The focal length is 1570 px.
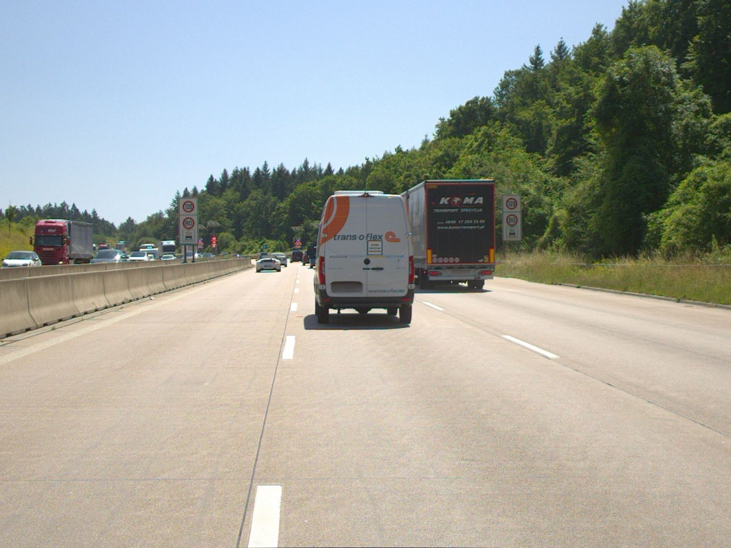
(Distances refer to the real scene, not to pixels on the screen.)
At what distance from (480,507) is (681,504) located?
47.6 inches

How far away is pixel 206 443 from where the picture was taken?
1212cm

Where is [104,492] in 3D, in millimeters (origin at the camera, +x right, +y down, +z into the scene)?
(-1627, 1358, 9768)

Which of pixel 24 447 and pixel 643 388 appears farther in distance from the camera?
pixel 643 388

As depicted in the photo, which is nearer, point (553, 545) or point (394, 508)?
point (553, 545)

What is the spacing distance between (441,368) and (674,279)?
32.9 m

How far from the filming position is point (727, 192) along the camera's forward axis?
57249mm

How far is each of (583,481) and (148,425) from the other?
4.51 meters

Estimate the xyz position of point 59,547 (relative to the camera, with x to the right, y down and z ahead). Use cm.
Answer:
(-156, 138, 798)

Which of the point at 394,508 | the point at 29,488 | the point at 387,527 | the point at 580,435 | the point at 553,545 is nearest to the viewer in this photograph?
the point at 553,545

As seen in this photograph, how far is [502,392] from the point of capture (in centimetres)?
1651

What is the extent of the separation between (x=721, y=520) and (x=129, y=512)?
3.36 meters

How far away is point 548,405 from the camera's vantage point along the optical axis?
49.6 feet

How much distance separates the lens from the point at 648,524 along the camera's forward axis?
8.66 meters

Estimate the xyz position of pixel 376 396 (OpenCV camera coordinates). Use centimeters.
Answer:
(11, 125, 1608)

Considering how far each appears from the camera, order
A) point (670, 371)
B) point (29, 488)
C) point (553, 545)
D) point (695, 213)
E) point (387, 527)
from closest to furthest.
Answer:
point (553, 545) → point (387, 527) → point (29, 488) → point (670, 371) → point (695, 213)

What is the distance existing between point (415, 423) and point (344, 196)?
53.7 feet

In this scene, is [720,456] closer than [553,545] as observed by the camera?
No

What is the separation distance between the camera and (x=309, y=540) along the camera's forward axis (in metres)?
8.13

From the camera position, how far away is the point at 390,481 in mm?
10154

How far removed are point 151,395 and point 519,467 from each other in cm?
622

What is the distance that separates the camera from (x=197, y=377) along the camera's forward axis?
18379mm

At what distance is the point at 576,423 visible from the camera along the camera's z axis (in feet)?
44.6
